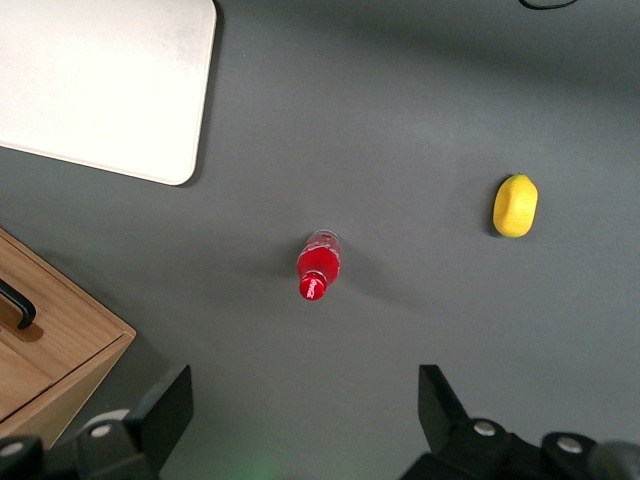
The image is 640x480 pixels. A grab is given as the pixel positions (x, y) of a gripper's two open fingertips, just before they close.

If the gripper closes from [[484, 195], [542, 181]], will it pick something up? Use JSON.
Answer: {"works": true}

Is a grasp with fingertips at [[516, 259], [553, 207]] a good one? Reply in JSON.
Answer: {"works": false, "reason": "misses"}

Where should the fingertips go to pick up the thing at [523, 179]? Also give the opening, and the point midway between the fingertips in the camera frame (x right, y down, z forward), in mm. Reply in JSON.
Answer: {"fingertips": [[483, 222], [540, 193]], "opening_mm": 84, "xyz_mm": [258, -45, 530]}

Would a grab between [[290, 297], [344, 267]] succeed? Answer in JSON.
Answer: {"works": true}

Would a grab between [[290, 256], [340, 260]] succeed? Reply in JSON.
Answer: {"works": false, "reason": "slips"}

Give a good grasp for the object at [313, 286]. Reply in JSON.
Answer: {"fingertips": [[293, 272], [336, 285]]}

